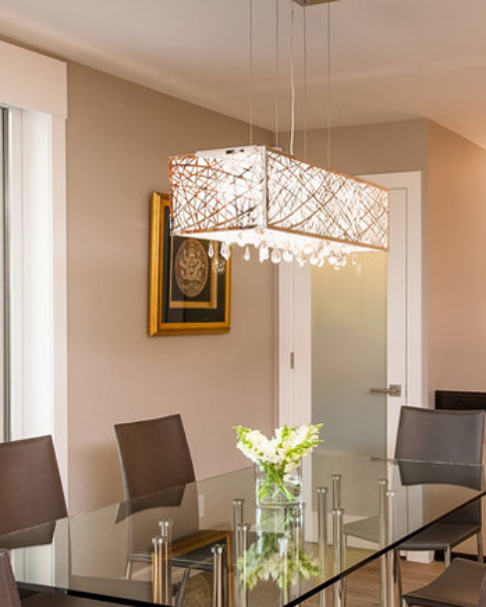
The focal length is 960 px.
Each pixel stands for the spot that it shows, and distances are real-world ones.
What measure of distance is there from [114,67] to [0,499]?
2.08m

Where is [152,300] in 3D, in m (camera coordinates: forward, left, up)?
(4.59, 0.42, 0.01)

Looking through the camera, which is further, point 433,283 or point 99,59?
point 433,283

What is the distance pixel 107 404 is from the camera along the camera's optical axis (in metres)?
4.32

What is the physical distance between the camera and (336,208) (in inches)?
126

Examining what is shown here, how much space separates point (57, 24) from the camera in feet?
12.3

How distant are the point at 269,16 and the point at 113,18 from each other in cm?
56

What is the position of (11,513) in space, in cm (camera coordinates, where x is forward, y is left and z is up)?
(307, 73, -67)

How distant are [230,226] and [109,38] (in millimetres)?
1302

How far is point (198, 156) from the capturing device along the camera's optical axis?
3091mm

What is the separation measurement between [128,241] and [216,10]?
1271mm

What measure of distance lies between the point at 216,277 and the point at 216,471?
1.01 metres

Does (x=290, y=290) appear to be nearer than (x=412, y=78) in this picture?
No

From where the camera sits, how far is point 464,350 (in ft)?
18.5

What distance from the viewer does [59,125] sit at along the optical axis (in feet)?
13.5

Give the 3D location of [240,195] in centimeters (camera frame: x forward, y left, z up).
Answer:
(296, 0, 32)

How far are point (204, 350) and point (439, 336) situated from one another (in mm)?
1320

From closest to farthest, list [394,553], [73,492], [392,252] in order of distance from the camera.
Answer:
[394,553] < [73,492] < [392,252]

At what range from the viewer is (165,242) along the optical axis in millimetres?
4653

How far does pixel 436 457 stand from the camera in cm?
402

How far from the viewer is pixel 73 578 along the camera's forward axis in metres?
2.24

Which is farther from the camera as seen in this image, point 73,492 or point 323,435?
point 323,435

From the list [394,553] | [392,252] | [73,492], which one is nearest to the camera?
[394,553]
